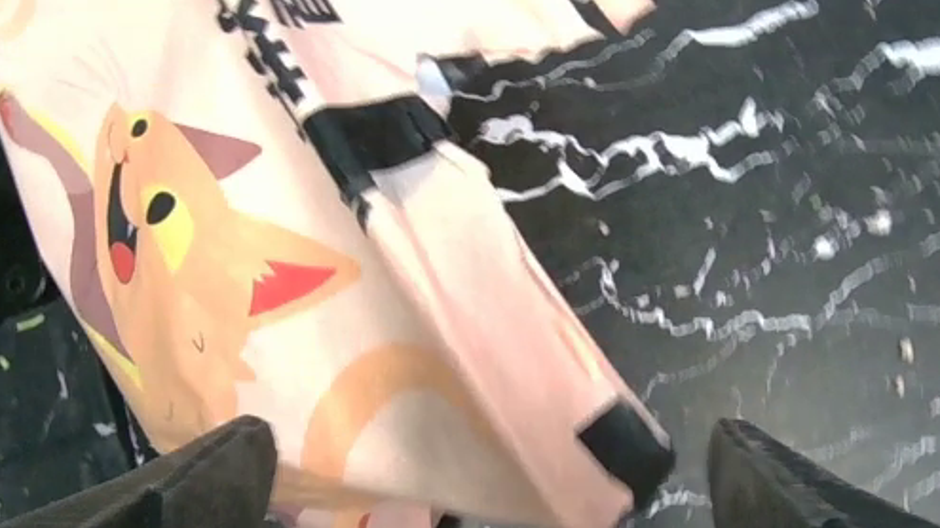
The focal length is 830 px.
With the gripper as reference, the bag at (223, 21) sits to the left.
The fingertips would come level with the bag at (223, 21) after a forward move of 3.7 inches.
